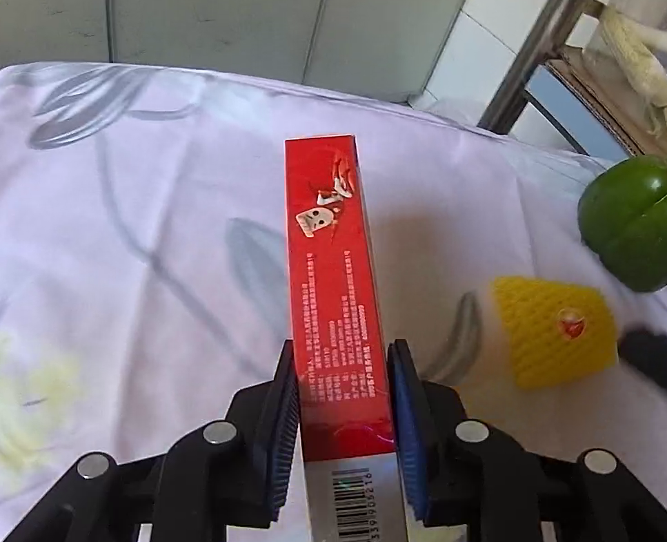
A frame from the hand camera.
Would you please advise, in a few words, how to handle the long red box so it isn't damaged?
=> Grip its sides gently, without crushing.
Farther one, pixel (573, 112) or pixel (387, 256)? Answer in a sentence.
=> Looking at pixel (573, 112) and pixel (387, 256), the one further back is pixel (573, 112).
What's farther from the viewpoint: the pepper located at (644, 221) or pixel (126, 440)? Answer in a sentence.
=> Of the pepper located at (644, 221) and pixel (126, 440), the more distant from the viewpoint is the pepper located at (644, 221).
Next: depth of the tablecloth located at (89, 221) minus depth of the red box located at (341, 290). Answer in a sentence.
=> Depth-wise, the tablecloth located at (89, 221) exceeds the red box located at (341, 290) by 2.7 inches.
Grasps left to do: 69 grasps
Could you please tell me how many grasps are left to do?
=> 69 grasps
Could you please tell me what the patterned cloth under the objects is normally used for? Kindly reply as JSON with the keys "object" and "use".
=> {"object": "tablecloth", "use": "covering and protecting a table"}
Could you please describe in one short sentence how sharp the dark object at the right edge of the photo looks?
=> The dark object at the right edge looks blurry.
